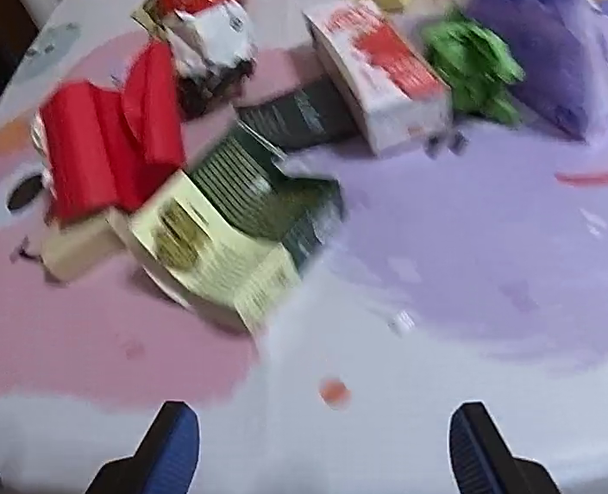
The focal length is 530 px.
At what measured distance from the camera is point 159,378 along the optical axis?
0.32m

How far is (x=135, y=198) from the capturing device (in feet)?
1.20

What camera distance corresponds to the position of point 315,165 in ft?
1.25

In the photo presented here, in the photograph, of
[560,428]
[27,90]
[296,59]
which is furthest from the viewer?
[27,90]

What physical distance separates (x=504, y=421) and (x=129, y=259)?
0.27 m

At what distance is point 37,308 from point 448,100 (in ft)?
1.11

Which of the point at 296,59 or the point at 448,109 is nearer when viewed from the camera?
the point at 448,109

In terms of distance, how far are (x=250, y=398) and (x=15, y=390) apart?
18.4 centimetres

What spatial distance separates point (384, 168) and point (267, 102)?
0.12 meters

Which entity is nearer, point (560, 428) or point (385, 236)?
point (560, 428)

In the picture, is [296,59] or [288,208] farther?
[296,59]

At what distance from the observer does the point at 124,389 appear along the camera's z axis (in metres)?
0.32

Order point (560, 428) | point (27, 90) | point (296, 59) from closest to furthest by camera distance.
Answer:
point (560, 428) < point (296, 59) < point (27, 90)

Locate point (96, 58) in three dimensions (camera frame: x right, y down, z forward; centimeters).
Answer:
(-24.4, -22.3, 56.9)

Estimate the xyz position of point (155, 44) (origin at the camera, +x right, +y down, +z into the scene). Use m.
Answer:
(-0.113, -0.154, 0.377)

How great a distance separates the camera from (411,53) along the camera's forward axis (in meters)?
0.36

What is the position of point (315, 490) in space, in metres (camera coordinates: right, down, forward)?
(0.005, 0.126, 0.259)

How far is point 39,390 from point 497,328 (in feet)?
0.99

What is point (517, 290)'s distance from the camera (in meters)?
0.29

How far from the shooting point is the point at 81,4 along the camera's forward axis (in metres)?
0.69

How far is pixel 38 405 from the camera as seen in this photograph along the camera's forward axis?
32.4 cm

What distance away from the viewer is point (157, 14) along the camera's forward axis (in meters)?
0.56

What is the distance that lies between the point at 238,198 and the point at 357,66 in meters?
0.13
